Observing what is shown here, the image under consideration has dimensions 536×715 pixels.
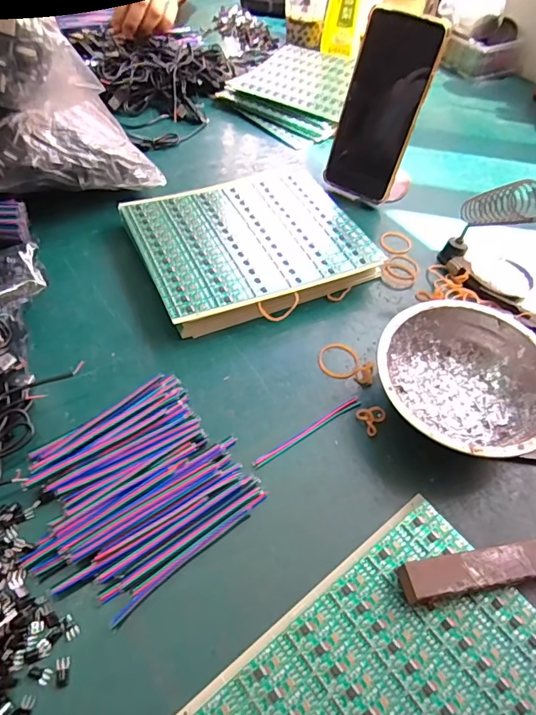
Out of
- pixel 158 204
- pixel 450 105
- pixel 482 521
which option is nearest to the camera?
pixel 482 521

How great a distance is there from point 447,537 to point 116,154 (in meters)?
0.426

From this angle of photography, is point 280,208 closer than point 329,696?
No

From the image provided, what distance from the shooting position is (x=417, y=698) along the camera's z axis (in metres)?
0.241

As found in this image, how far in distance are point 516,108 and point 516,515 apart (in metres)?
0.659

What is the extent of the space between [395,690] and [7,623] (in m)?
0.204

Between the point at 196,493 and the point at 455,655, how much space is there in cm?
17.0

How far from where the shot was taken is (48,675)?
231 millimetres

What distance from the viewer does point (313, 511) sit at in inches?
11.76

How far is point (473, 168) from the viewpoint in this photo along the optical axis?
591 mm

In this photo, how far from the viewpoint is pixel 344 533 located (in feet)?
0.954

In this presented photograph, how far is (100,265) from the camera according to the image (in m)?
0.422

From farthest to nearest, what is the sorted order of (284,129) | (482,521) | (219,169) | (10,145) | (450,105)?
(450,105), (284,129), (219,169), (10,145), (482,521)

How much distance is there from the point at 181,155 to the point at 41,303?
10.50 inches

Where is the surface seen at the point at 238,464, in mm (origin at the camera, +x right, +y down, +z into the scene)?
(-20, 71, 308)

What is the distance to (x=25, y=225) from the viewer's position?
1.356 feet

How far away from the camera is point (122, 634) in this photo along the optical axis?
0.246 meters

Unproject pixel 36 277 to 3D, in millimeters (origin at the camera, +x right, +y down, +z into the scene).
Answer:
(-185, -64, 368)

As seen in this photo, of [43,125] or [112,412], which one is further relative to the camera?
[43,125]

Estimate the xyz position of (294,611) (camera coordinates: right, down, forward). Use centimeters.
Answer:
(1.5, 14.2, 26.1)

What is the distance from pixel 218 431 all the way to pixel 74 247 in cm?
24.1

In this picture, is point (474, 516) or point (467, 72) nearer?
point (474, 516)

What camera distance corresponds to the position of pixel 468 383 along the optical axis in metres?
0.367
